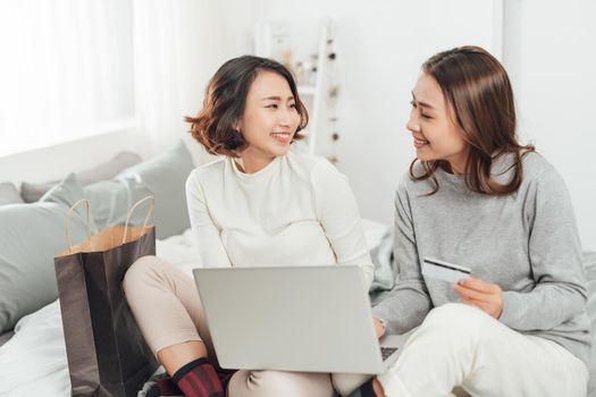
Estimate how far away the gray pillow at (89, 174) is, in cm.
266.3
